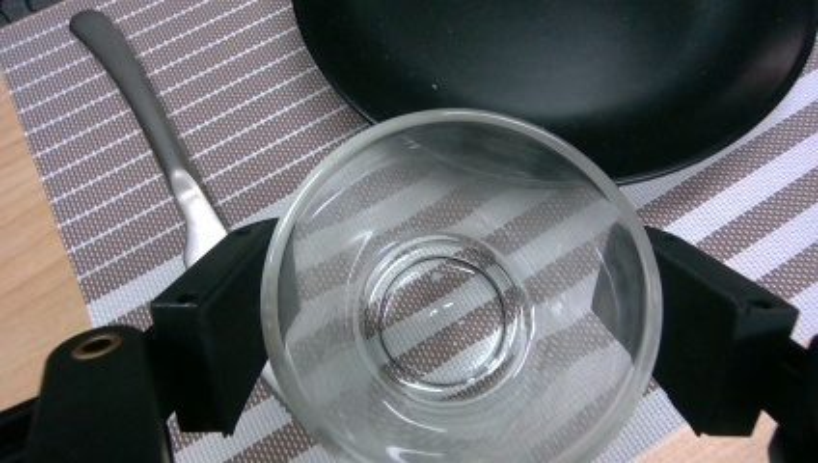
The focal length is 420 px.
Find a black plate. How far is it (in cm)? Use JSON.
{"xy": [649, 78], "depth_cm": 17.2}
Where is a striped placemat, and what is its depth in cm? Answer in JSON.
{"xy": [263, 118], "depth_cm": 18.4}
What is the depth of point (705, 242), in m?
0.16
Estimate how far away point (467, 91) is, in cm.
17.6
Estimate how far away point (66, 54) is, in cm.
19.9
